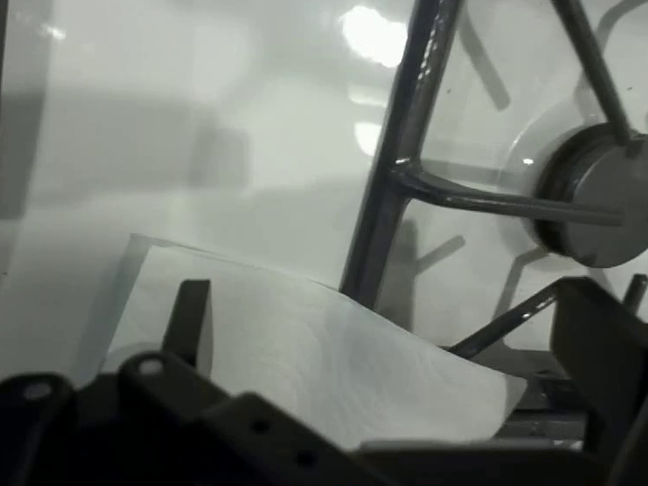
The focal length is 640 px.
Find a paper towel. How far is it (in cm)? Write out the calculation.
Pixel: (297, 351)
Endpoints: (127, 299), (504, 421)
Size in the image = √((504 - 127)² + (421 - 299)²) = 396 px
Physical size ≈ 16.5 cm
Distance = focal length · physical size / size in the image = 640 · 16.5 / 396 = 26.7 cm
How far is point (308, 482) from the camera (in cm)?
8.1
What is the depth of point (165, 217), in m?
0.250
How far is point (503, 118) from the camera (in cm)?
29.7
